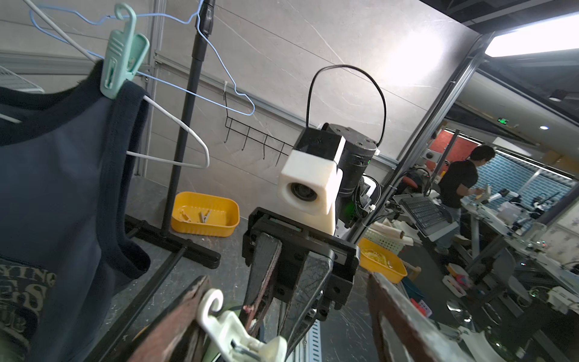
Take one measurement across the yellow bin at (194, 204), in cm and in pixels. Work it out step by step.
True span ≈ 17.2 cm
Edge pixels: (203, 235), (208, 194)
Span in pixels = sqrt((208 - 203)^2 + (235 - 194)^2) = 41 px
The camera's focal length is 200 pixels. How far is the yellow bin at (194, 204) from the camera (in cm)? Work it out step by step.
Depth = focal length * true span / span in pixels = 200 * 17.2 / 41 = 83.9 cm
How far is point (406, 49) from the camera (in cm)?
68.3
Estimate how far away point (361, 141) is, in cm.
22.2
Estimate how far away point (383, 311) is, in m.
0.078
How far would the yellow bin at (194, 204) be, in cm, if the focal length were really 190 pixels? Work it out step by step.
Depth = focal length * true span / span in pixels = 190 * 17.2 / 41 = 79.7 cm
